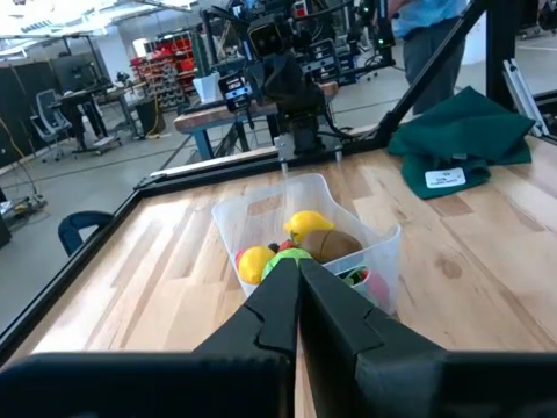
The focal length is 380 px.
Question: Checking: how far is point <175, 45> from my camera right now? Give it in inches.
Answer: about 192.4in

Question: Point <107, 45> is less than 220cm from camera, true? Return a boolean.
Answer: false

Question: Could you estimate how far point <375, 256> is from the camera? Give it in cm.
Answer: about 28.4cm

